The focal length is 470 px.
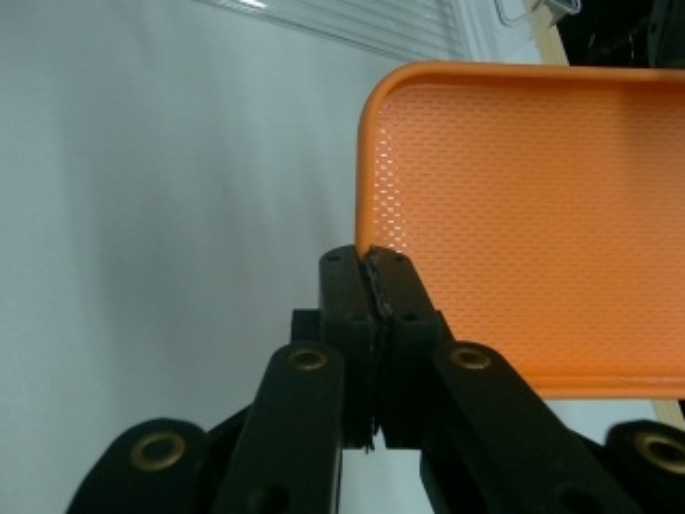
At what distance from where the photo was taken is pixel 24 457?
13.1 centimetres

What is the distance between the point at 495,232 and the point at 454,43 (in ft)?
0.869

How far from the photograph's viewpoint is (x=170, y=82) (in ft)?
0.622

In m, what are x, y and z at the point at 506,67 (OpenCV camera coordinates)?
(0.031, -0.036, 0.089)

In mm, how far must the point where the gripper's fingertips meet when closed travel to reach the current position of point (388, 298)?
37

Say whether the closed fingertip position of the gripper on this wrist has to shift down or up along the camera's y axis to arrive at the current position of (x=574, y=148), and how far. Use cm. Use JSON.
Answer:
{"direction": "up", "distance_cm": 2.8}

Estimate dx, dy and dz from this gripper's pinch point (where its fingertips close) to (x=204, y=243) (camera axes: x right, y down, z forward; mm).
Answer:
(-58, -12, 67)

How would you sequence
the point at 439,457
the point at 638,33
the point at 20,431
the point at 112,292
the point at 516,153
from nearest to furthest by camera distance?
the point at 439,457 → the point at 516,153 → the point at 20,431 → the point at 112,292 → the point at 638,33

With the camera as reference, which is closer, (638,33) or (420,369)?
(420,369)

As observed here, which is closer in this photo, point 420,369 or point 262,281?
point 420,369

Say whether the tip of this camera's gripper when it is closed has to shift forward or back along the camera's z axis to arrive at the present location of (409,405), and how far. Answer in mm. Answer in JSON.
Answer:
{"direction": "back", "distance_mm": 40}

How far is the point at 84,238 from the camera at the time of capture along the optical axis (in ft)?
0.510

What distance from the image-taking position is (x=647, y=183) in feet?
0.328

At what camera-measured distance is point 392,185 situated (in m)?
0.095

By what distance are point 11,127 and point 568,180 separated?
0.558 feet

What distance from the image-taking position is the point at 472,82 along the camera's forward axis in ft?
0.299

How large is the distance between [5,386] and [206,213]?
0.089m

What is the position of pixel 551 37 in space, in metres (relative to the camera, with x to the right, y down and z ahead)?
(0.202, -0.213, 0.459)

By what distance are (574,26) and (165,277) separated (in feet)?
5.089

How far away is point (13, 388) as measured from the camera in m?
0.133

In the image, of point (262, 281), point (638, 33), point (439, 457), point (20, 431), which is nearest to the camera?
point (439, 457)

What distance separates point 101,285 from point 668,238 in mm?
161

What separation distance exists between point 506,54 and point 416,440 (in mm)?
356

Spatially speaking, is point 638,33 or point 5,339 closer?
point 5,339

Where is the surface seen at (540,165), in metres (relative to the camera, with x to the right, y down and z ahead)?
(0.041, -0.019, 0.097)

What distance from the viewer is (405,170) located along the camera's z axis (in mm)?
95

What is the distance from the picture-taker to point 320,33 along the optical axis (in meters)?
0.247
